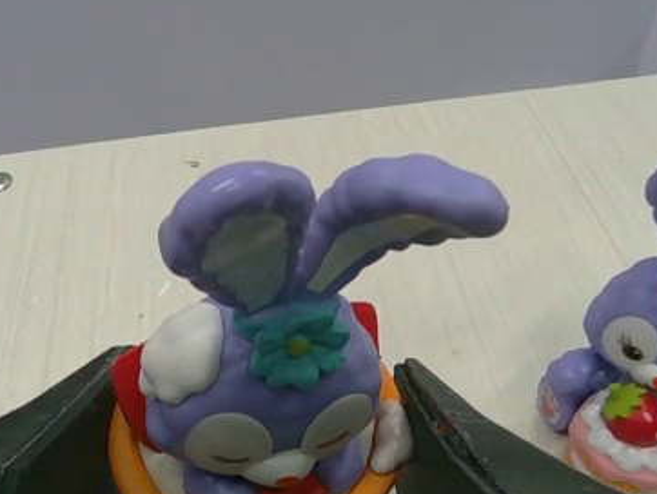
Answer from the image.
Estimate, in the real 3D scene, the distance from the rabbit at (265, 391) to the shelf at (75, 237). Answer in mm. Leave out the unit. 178
Depth of the shelf at (75, 237) from the viewer, in mm? Leave out the unit. 255
Which lies at a shorter distance from the camera: the point at (303, 198) or the rabbit at (265, 391)? point at (303, 198)
Roughly how far is the point at (298, 238) from the point at (630, 331) in the actual scene, in mm? Leave out the unit. 107
